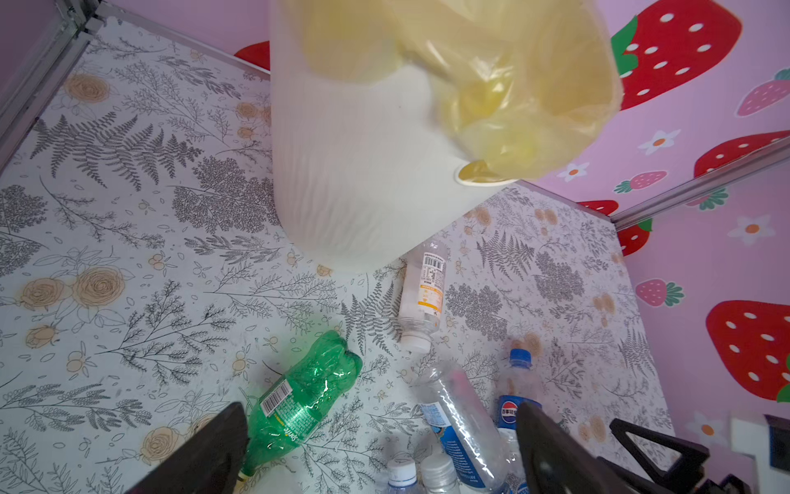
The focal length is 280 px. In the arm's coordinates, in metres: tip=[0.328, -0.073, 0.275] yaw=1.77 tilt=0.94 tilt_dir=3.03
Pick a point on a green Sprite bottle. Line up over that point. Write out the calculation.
Green Sprite bottle: at (303, 402)
Spot straight below the gripper: (298, 401)
Error right in the picture: about 0.005 m
Error up in the picture: about -0.002 m
Picture right, in the arm's axes = (cos(yaw), sin(yaw)) = (cos(1.77), sin(1.77)) = (-0.198, 0.980)
Picture up, in the arm's axes = (-sin(yaw), cos(yaw)) = (-0.980, -0.198)
Move = error right * picture right + error up * picture up = 0.005 * (-0.198, 0.980) + (-0.002) * (-0.980, -0.198) = (0.001, 0.005) m
Target = tip + move = (0.328, -0.073) + (0.001, 0.005) = (0.329, -0.068) m
Length of the move = sqrt(0.001^2 + 0.005^2) = 0.005 m
Lined up before moving (within 0.02 m)? 0.005 < 0.02, so yes
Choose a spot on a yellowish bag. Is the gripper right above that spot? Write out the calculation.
Yellowish bag: at (512, 85)
Spot straight below the gripper: (298, 401)
Error right in the picture: about 0.036 m
Error up in the picture: about 0.111 m
Picture right, in the arm's axes = (cos(yaw), sin(yaw)) = (cos(1.77), sin(1.77)) = (-0.198, 0.980)
Picture up, in the arm's axes = (-sin(yaw), cos(yaw)) = (-0.980, -0.198)
Move = error right * picture right + error up * picture up = 0.036 * (-0.198, 0.980) + 0.111 * (-0.980, -0.198) = (-0.116, 0.013) m
Target = tip + move = (0.328, -0.073) + (-0.116, 0.013) = (0.212, -0.060) m
Length of the move = sqrt((-0.116)^2 + 0.013^2) = 0.117 m
Lined up (within 0.02 m)? 0.117 >= 0.02, so no
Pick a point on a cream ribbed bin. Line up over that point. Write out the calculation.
Cream ribbed bin: at (363, 171)
Spot straight below the gripper: (298, 401)
Error right in the picture: about 0.006 m
Error up in the picture: about 0.137 m
Picture right, in the arm's axes = (cos(yaw), sin(yaw)) = (cos(1.77), sin(1.77)) = (-0.198, 0.980)
Picture up, in the arm's axes = (-sin(yaw), cos(yaw)) = (-0.980, -0.198)
Move = error right * picture right + error up * picture up = 0.006 * (-0.198, 0.980) + 0.137 * (-0.980, -0.198) = (-0.135, -0.021) m
Target = tip + move = (0.328, -0.073) + (-0.135, -0.021) = (0.193, -0.094) m
Length of the move = sqrt((-0.135)^2 + (-0.021)^2) = 0.137 m
Lined up before moving (within 0.02 m)? 0.137 >= 0.02, so no
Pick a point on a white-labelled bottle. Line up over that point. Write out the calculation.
White-labelled bottle: at (423, 295)
Spot straight below the gripper: (298, 401)
Error right in the picture: about 0.150 m
Error up in the picture: about 0.117 m
Picture right, in the arm's axes = (cos(yaw), sin(yaw)) = (cos(1.77), sin(1.77)) = (-0.198, 0.980)
Picture up, in the arm's axes = (-sin(yaw), cos(yaw)) = (-0.980, -0.198)
Move = error right * picture right + error up * picture up = 0.150 * (-0.198, 0.980) + 0.117 * (-0.980, -0.198) = (-0.144, 0.124) m
Target = tip + move = (0.328, -0.073) + (-0.144, 0.124) = (0.184, 0.051) m
Length of the move = sqrt((-0.144)^2 + 0.124^2) = 0.190 m
Lined up before moving (within 0.02 m)? 0.190 >= 0.02, so no
